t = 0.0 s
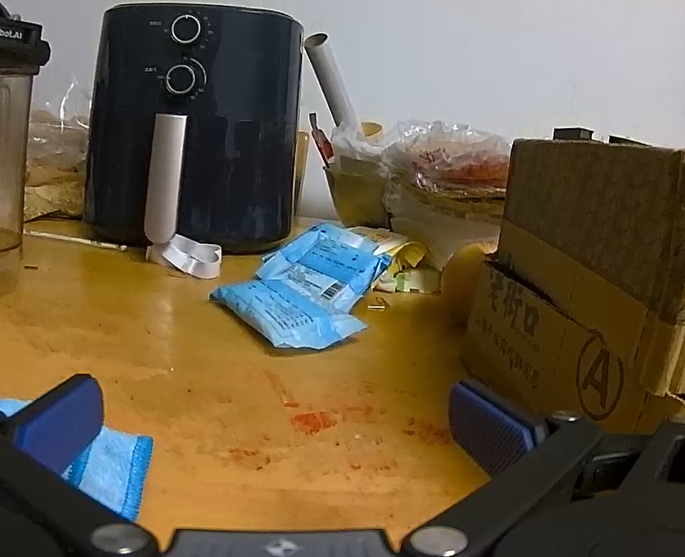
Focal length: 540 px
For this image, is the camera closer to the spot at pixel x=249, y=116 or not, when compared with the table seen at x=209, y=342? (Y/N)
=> N
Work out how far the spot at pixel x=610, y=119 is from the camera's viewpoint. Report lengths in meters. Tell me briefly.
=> The spot at pixel x=610, y=119 sits about 1.099 meters away.
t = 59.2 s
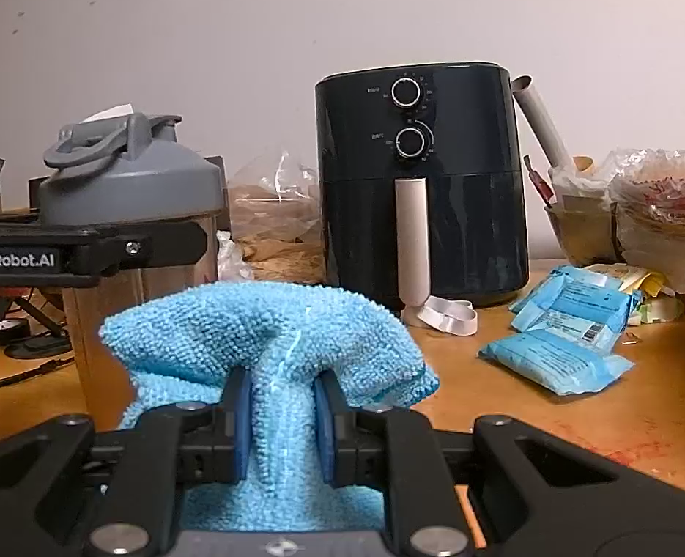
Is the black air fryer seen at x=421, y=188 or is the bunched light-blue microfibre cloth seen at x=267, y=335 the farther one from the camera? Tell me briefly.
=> That's the black air fryer.
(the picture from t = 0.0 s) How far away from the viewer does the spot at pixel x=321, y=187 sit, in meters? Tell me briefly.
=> It's roughly 1.015 meters from the lens.
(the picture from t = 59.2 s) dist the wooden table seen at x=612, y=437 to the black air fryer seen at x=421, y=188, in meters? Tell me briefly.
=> I'd say 0.339 meters.
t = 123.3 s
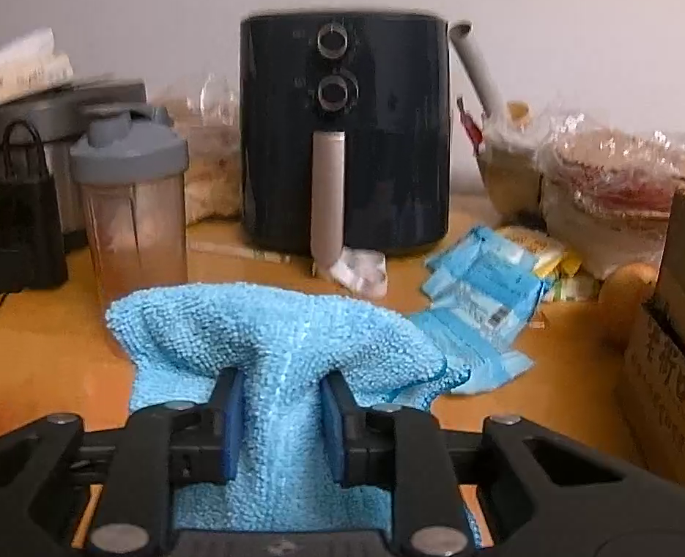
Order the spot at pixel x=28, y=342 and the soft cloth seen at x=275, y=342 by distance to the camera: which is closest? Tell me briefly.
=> The soft cloth seen at x=275, y=342 is closest.
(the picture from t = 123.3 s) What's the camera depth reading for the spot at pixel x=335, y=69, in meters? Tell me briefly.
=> Its depth is about 0.561 meters.
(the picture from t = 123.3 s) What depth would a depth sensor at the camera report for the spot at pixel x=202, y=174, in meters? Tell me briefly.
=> Its depth is about 0.888 meters.
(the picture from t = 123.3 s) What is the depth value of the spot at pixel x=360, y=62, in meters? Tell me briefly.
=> Roughly 0.561 meters from the viewpoint.
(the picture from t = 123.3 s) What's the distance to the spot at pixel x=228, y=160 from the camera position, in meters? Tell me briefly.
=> Looks like 0.901 meters.
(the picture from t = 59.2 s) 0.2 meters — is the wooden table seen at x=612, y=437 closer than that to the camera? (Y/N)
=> N
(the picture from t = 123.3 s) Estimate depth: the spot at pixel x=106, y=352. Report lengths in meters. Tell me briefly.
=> I'd say 0.447 meters.
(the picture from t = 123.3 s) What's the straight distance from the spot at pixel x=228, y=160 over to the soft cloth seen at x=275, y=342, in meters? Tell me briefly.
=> Straight line: 0.826 meters.
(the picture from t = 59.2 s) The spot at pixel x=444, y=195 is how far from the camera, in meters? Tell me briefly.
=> Around 0.614 meters.
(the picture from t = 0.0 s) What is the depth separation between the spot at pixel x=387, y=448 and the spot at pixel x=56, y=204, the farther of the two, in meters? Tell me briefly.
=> The spot at pixel x=56, y=204 is farther by 0.451 meters.
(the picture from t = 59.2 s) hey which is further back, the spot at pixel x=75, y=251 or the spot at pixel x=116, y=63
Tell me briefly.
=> My answer is the spot at pixel x=116, y=63.
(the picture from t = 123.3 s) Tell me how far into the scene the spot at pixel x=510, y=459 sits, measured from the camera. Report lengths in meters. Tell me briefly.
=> It's 0.078 meters away.
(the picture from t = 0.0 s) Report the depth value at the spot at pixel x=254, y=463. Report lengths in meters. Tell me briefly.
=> That's 0.252 meters.
